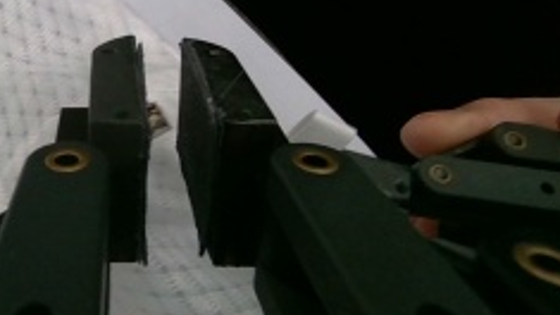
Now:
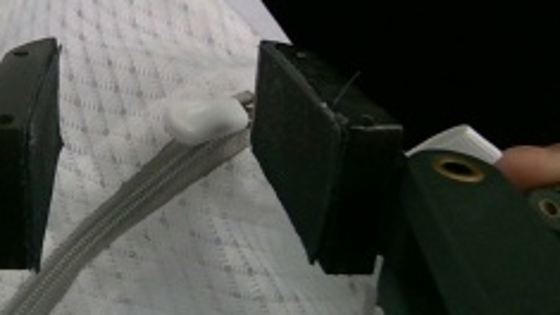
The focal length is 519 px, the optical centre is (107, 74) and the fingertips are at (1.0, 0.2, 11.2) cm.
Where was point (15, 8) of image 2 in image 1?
out of view
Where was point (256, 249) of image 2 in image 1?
[169, 246]
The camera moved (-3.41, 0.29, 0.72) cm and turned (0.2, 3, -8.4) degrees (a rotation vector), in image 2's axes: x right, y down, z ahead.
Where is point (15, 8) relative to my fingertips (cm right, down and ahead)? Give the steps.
In image 1: out of view, so can't triangulate
Depth ≈ 14.6 cm
Right of the camera = (x − centre x) × depth / focal length = (15 − 107) × 14.6 / 519 = -2.6 cm
Down from the camera = (y − centre y) × depth / focal length = (8 − 74) × 14.6 / 519 = -1.9 cm
From the fingertips = (right, down, depth) − fingertips = (-2.6, -1.9, 14.6) − (1.0, 0.2, 11.2) = (-3.6, -2.1, 3.4) cm
If I closed now, would that point be between the fingertips? no
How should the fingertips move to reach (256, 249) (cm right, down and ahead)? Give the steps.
In image 1: (169, 246)
Lens distortion: small
With the camera's turn undone = (169, 246) rotated by (-0.2, -3, 8.4) degrees = (116, 253)
Parallax in x = 116 − 256 = -140 px
Pixels from centre = 116 − 107 = 9 px
Depth = (focal length × move right − pixels from centre × move ahead) / parallax = (519 × (-3.41) − 9 × 0.72) / (-140) = (-1769.79 − 6.48) / (-140) = -1776.27 / (-140) = 12.7 cm
Right of the camera = (x − centre x) × depth / focal length = (256 − 107) × 12.7 / 519 = 3.6 cm
Down from the camera = (y − centre y) × depth / focal length = (249 − 74) × 12.7 / 519 = 4.3 cm
From the fingertips = (right, down, depth) − fingertips = (3.6, 4.3, 12.7) − (1.0, 0.2, 11.2) = (2.6, 4.1, 1.5) cm
If I closed now, would that point be between the fingertips? no
